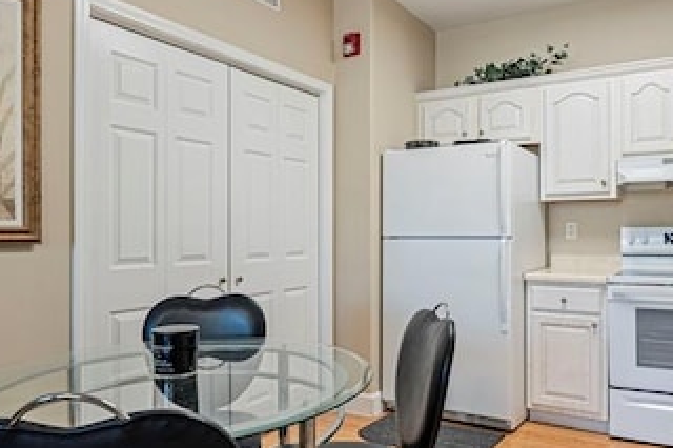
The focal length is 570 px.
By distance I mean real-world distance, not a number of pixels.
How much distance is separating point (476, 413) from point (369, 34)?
2.42m

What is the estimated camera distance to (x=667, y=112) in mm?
3134

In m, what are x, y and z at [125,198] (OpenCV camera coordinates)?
(-0.87, -0.11, 2.56)

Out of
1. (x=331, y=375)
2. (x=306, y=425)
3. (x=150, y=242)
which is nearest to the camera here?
(x=306, y=425)

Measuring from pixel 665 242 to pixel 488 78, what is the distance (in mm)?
1565

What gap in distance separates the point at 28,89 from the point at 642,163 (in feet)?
10.0

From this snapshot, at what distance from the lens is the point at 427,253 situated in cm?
350

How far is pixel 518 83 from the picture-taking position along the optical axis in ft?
11.9

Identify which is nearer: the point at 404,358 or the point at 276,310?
the point at 404,358

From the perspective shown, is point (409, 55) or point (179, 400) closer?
point (179, 400)

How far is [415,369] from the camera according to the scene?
1.64 meters

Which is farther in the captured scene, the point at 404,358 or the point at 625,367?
the point at 625,367

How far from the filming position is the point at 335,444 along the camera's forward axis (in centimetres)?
184

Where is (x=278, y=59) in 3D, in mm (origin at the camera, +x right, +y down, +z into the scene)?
(-304, -929, 3308)

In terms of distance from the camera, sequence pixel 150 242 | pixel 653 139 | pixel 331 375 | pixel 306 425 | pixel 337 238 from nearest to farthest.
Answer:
pixel 306 425 < pixel 331 375 < pixel 150 242 < pixel 653 139 < pixel 337 238

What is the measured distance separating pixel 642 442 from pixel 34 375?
2857 millimetres

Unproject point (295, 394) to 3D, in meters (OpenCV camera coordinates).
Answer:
(-0.09, 0.43, 1.48)

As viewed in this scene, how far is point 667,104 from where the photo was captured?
3133 mm

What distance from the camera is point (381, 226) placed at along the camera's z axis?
3687 mm

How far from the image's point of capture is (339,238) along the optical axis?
12.2 ft

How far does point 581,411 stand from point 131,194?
8.62ft

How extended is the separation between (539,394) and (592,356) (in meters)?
0.40

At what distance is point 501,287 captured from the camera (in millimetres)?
3233
